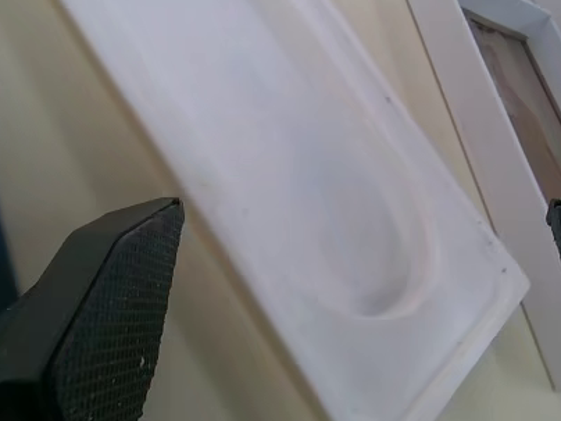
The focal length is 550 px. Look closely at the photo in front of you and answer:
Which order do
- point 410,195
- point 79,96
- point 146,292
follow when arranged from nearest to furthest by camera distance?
point 146,292 < point 79,96 < point 410,195

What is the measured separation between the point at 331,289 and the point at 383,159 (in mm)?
54

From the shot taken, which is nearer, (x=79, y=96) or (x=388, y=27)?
(x=79, y=96)

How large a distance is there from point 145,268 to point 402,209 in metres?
0.10

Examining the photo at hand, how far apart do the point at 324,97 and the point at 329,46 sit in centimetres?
2.1

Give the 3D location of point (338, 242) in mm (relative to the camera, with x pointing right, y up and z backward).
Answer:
(15, -8, -145)

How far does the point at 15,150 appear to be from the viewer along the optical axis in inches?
4.29

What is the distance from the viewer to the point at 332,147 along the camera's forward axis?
0.16 metres

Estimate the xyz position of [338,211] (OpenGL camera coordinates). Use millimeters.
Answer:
(16, 0, -151)

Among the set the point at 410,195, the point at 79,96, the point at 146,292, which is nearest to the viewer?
the point at 146,292

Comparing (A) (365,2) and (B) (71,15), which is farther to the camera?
(A) (365,2)

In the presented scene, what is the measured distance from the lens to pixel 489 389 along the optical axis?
0.15 m

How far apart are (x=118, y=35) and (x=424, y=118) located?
0.12 m

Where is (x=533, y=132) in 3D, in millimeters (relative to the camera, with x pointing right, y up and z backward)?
(123, 38, -256)

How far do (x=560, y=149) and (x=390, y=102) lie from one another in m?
0.13

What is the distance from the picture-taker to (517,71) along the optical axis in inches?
10.98

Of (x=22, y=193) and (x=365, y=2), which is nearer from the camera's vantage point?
(x=22, y=193)

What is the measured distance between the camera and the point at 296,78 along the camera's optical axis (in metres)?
0.17

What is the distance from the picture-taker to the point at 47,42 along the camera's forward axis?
122 millimetres

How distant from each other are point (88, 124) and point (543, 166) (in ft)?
0.68

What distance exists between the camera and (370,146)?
0.557 feet

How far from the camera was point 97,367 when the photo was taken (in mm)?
68

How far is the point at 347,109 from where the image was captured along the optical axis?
0.17 meters
